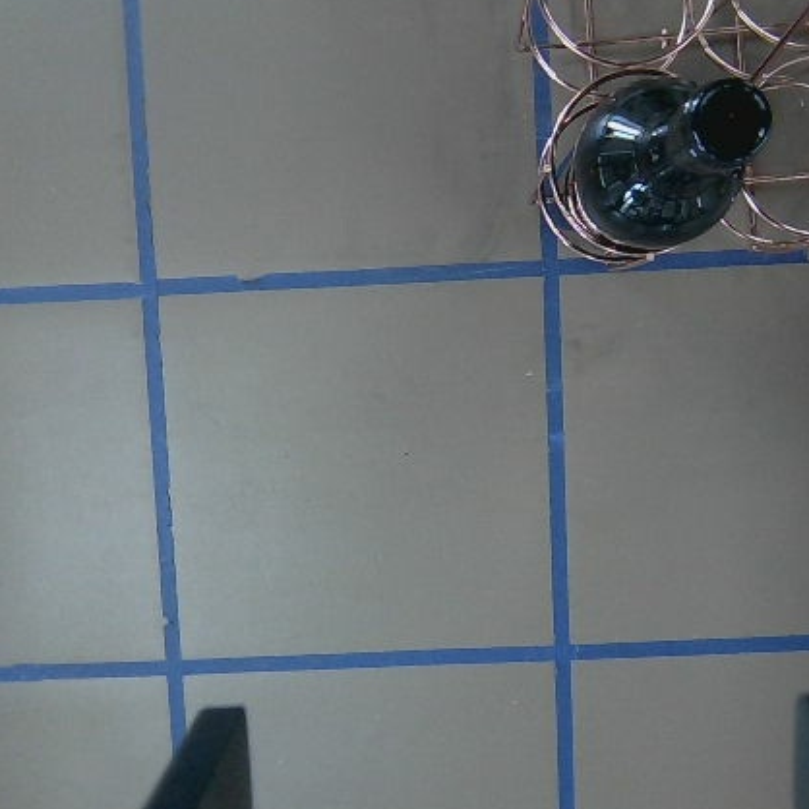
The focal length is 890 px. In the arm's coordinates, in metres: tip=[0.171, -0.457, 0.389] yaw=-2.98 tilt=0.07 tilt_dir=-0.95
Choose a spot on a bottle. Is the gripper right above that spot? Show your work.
Bottle: at (666, 190)
Where the gripper would land: (492, 464)
Error right in the image ≈ 0.069 m
Error up in the image ≈ 0.132 m
Image right, in the arm's axes = (cos(yaw), sin(yaw)) = (cos(-2.98), sin(-2.98)) = (-0.987, -0.161)
Image up, in the arm's axes = (-sin(yaw), cos(yaw)) = (0.161, -0.987)
Move = error right * image right + error up * image up = 0.069 * (-0.987, -0.161) + 0.132 * (0.161, -0.987) = (-0.047, -0.141) m
Target = tip + move = (0.171, -0.457) + (-0.047, -0.141) = (0.124, -0.598) m
Length of the move = sqrt((-0.047)^2 + (-0.141)^2) = 0.149 m
Lined up (within 0.02 m)? 0.149 >= 0.02, so no
